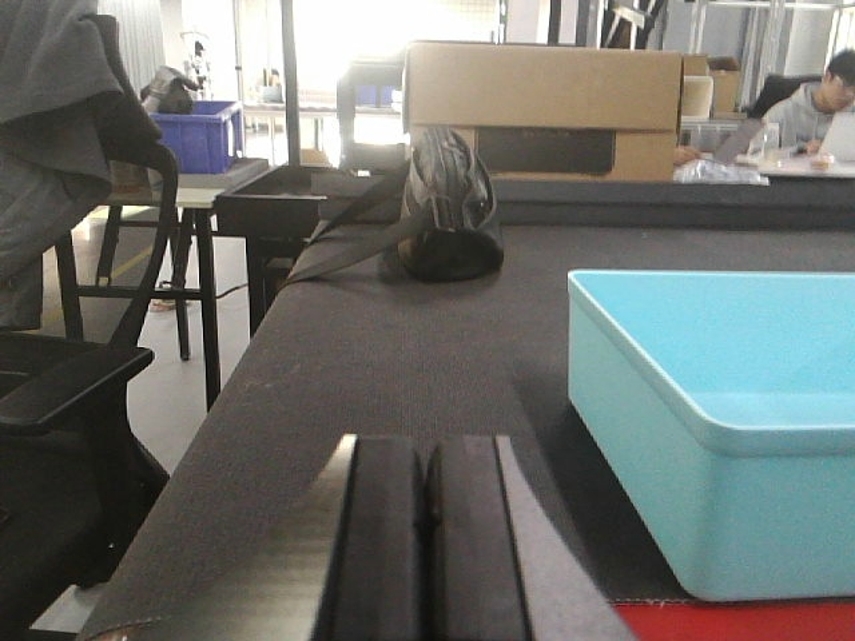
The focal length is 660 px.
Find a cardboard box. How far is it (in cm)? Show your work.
Position in the image: (544, 112)
Opposite edges: (405, 105), (677, 118)
Apparent size = sqrt((677 - 405)**2 + (118 - 105)**2) = 272 px
True size ~ 47.5 cm
Distance = focal length * true size / apparent size = 660 * 47.5 / 272 = 115.3 cm
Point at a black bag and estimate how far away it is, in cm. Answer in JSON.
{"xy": [446, 234], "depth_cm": 80.7}
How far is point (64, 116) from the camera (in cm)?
104.7
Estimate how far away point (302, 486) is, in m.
0.394
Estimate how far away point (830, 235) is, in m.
1.127
